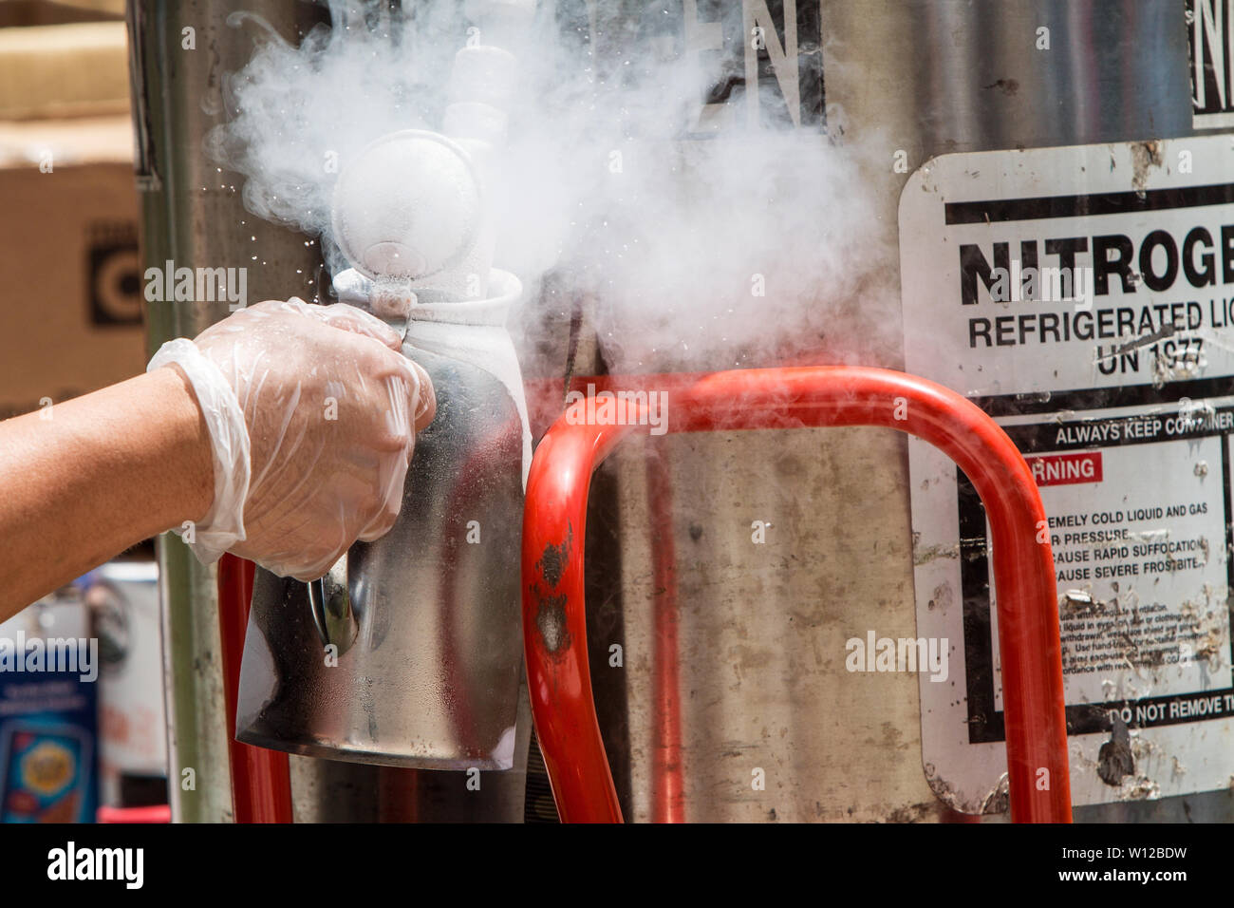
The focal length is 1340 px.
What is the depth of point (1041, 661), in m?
0.503
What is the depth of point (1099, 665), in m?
0.538
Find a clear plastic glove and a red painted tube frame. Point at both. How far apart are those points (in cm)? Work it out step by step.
Clear plastic glove: pixel (303, 430), depth ≈ 47.5 cm
Red painted tube frame: pixel (793, 410), depth ≈ 50.5 cm
Gap across the image ≈ 17.8 cm
Depth gap = 50.5 − 47.5 = 3.0 cm
Total distance = √(gap across the image² + depth gap²) = √(17.8² + 3.0²) = 18.1 cm
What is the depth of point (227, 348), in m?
0.466
